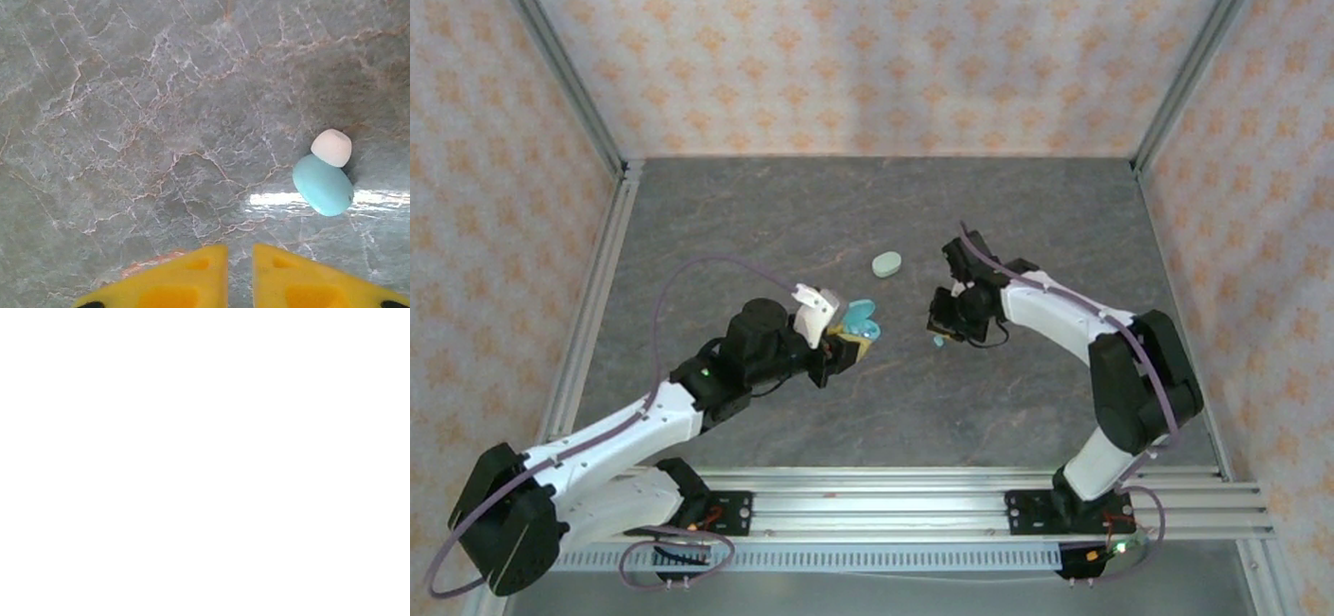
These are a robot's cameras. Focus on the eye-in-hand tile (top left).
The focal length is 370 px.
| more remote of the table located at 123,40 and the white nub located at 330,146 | table |
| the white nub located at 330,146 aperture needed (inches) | 0.5 |
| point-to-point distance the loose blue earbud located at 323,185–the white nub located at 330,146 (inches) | 0.5 |
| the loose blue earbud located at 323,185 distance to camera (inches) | 4.6 |
